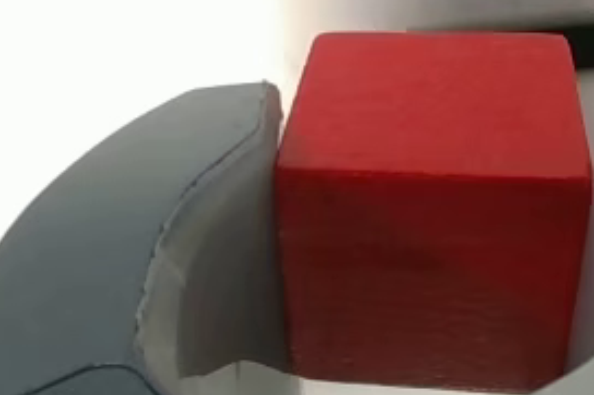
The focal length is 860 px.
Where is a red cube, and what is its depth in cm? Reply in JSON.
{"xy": [431, 171], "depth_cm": 10.3}
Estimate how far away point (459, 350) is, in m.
0.115
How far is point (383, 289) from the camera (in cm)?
11.2
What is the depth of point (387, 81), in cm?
12.2
